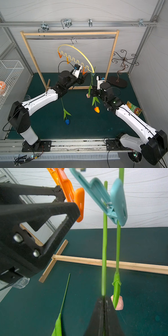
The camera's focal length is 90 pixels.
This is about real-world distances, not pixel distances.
The spot at (95, 315) lies at a distance from the spot at (167, 195) of about 50.7 centimeters.
The straight-line distance between the spot at (141, 249) and the spot at (160, 246) is 8.3 centimeters.
The spot at (160, 246) appears at a camera distance of 37.2 centimeters.
The z-distance from the camera to the spot at (141, 249) is 40.5 centimeters.
